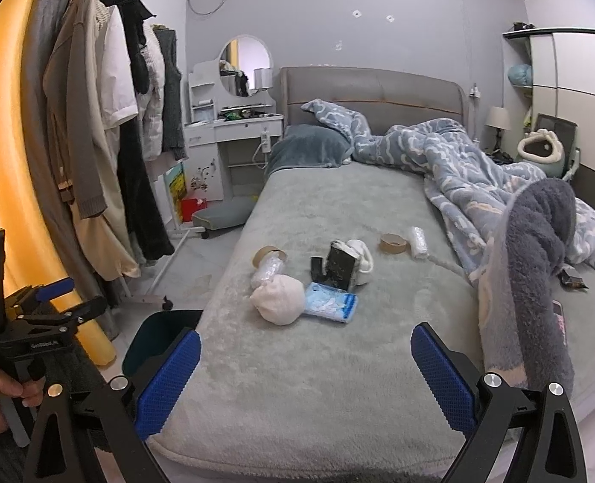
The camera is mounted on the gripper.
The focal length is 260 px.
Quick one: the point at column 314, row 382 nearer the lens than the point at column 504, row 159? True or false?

True.

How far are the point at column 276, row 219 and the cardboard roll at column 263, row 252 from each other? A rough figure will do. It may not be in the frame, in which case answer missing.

Around 0.24 m.

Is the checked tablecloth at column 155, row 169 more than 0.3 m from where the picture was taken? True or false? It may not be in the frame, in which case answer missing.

missing

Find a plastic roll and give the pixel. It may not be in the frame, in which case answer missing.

column 418, row 242

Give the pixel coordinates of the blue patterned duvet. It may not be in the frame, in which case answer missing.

column 467, row 177

